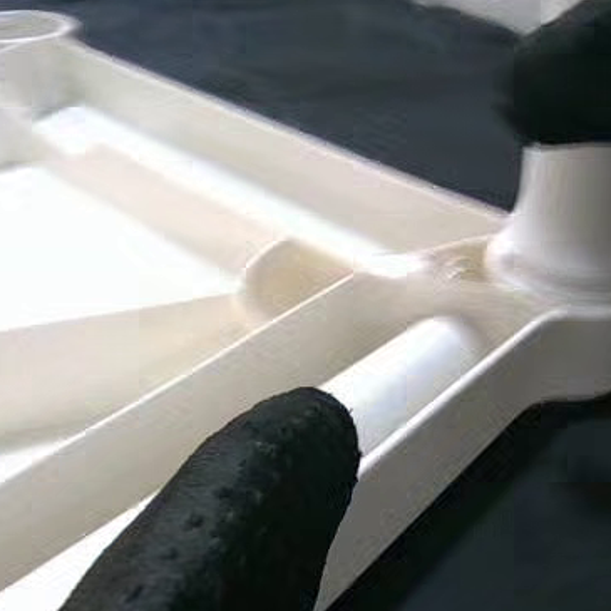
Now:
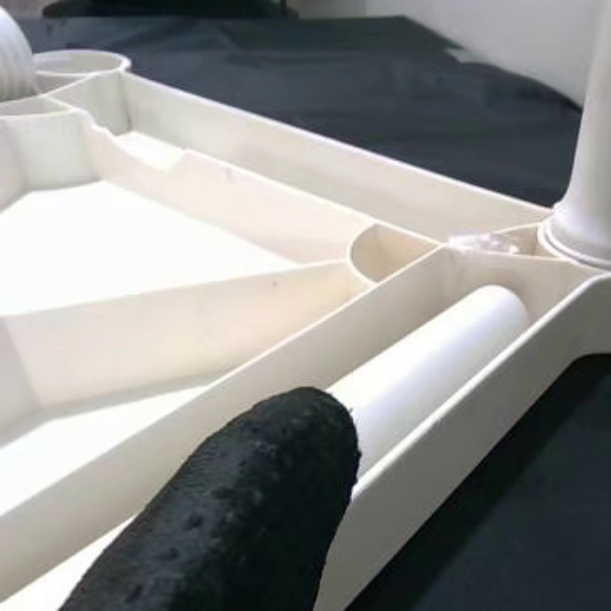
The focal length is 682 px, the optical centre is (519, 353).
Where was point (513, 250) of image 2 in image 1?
[453, 273]
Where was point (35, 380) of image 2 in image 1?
out of view
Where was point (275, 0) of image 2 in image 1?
out of view
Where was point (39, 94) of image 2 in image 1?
out of view
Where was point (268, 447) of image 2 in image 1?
on the gripper
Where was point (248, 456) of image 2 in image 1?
on the gripper
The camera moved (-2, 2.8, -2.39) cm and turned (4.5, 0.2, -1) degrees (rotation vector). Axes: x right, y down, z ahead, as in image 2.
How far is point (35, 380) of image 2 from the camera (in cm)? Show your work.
Match in image 1: out of view, so can't triangulate
Estimated depth ~ 20.4 cm
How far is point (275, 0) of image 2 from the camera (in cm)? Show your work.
Match in image 1: out of view, so can't triangulate
Estimated depth ~ 88.2 cm
